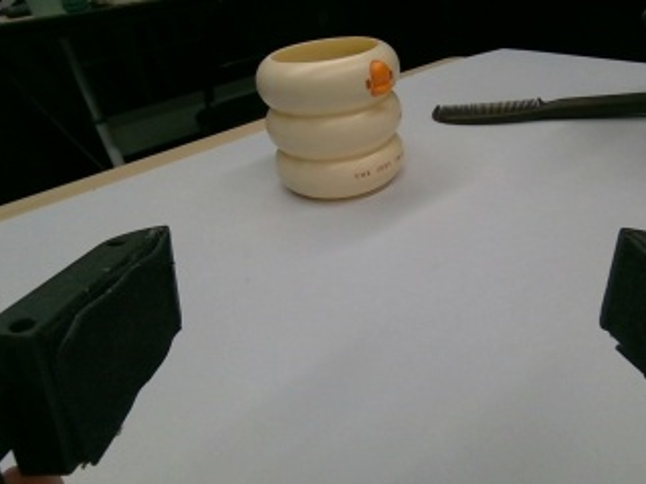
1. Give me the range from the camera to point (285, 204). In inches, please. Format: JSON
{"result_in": 13.5}
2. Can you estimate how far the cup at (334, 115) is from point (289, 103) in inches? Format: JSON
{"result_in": 1.2}
